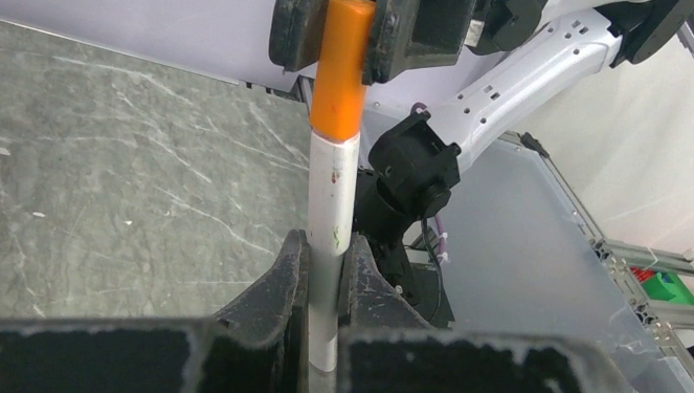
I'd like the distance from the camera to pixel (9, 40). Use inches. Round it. Approximately 19 in.
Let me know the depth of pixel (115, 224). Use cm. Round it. That's 40 cm.
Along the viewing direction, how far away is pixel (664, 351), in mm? Roughly 648 mm.
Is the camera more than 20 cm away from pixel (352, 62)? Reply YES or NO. NO
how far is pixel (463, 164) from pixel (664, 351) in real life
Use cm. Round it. Roughly 48 cm in a straight line.
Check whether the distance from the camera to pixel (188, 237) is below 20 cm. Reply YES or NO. NO
